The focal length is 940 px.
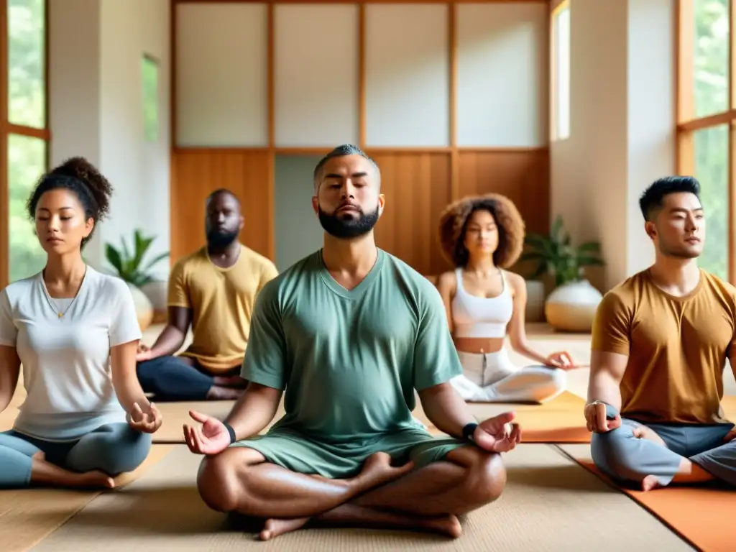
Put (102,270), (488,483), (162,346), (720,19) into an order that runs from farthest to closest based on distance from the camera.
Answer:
(102,270) → (720,19) → (162,346) → (488,483)

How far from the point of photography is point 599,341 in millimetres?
2988

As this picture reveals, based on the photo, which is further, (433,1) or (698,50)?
(433,1)

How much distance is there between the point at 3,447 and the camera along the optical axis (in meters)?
2.79

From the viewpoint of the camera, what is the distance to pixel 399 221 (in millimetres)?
10852

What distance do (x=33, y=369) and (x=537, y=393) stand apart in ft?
8.24

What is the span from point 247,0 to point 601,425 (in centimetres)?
891

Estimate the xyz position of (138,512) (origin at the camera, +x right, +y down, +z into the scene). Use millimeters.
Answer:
(-629, 648, 2574)

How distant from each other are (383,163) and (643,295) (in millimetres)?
7901

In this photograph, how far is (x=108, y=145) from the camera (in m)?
8.48

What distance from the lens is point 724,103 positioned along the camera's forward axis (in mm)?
6883

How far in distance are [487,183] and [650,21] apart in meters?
3.32

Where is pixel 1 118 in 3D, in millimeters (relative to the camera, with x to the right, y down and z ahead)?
(-2905, -1243, 7445)

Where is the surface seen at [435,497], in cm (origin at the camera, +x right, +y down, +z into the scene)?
(17, 56, 238)

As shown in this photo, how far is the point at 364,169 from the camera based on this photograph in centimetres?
250

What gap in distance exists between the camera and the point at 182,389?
4547mm

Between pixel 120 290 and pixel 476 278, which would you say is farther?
pixel 476 278

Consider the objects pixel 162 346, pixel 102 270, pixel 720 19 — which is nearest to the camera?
pixel 162 346

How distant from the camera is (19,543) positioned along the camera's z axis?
2.27m

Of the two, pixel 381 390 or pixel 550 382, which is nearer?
pixel 381 390

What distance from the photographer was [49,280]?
2896mm

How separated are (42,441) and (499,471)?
1.42 m

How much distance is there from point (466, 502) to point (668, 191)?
1232 millimetres
